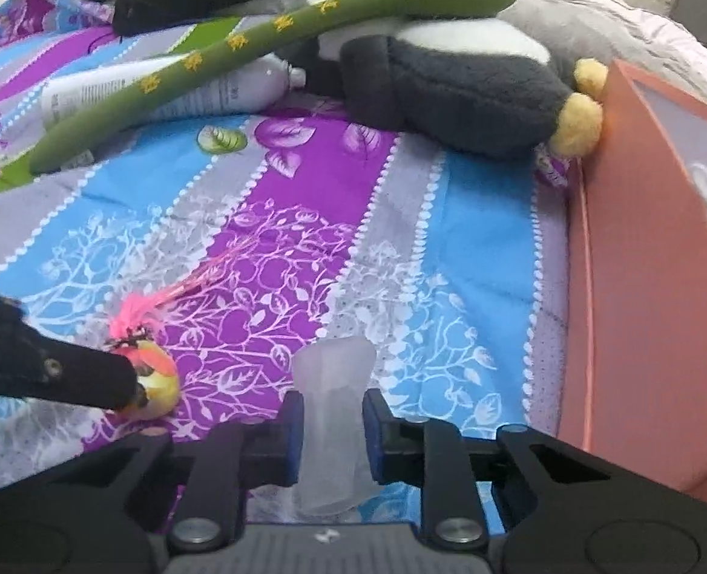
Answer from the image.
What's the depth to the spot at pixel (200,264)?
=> Along the camera's viewing axis, the spot at pixel (200,264) is 9.3 in out.
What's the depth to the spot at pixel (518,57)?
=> Along the camera's viewing axis, the spot at pixel (518,57) is 11.0 in out.
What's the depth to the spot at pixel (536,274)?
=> Along the camera's viewing axis, the spot at pixel (536,274) is 10.1 in out.
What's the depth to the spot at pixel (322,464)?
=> Along the camera's viewing axis, the spot at pixel (322,464) is 5.0 in out.
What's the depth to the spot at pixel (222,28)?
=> Along the camera's viewing axis, the spot at pixel (222,28) is 19.5 in out.
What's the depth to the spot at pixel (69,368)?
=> Along the camera's viewing axis, the spot at pixel (69,368) is 4.4 in out.
